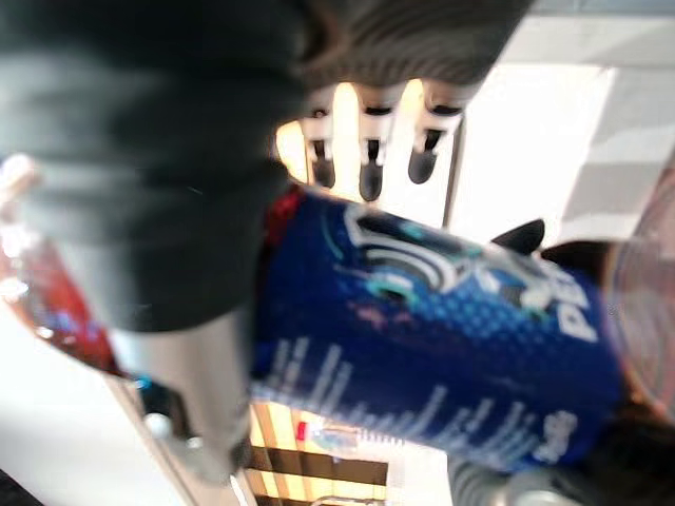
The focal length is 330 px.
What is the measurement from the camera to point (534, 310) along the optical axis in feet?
0.281

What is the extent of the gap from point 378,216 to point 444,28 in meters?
0.045

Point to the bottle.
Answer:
(443, 338)

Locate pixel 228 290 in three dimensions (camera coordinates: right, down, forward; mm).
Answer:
(-18, 4, 64)

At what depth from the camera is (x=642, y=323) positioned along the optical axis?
0.088m

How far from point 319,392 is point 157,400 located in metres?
0.038

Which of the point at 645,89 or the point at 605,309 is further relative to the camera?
the point at 645,89

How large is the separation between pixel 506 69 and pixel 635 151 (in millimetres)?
89

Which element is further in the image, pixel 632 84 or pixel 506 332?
pixel 632 84

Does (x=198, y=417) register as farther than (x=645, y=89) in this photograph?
No

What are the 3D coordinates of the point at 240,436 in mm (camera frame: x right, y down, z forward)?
(-21, 44, 87)

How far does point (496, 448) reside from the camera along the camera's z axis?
0.274 ft

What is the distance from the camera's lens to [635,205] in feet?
0.670

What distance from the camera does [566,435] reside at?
0.082 metres

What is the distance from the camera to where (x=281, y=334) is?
0.267 feet

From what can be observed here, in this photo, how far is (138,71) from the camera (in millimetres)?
41

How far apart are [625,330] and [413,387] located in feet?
0.190

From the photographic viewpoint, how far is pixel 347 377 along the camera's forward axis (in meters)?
0.082
